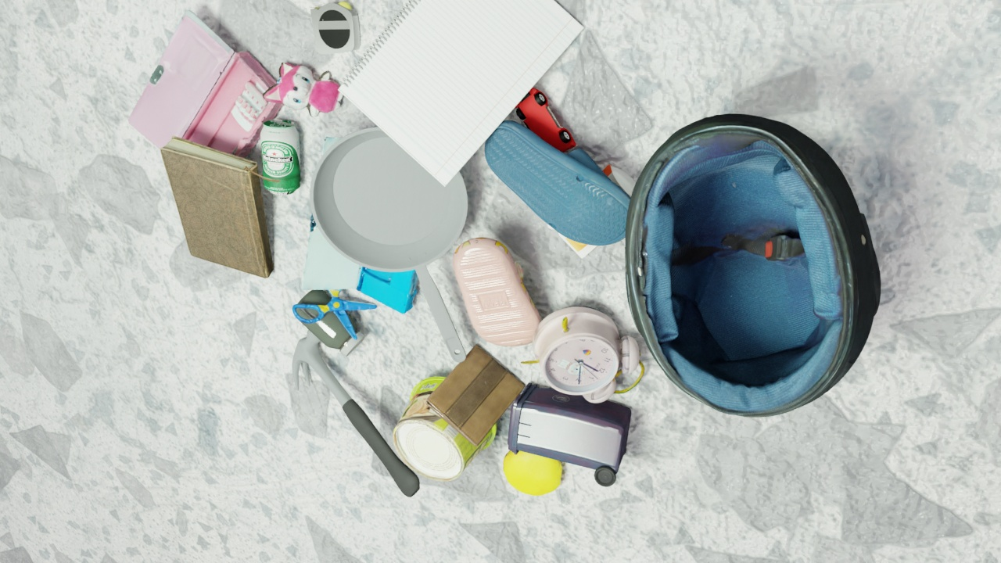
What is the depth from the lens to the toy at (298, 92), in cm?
97.4
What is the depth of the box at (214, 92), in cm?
105.7
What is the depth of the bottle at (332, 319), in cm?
111.5
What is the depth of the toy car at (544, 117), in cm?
88.6
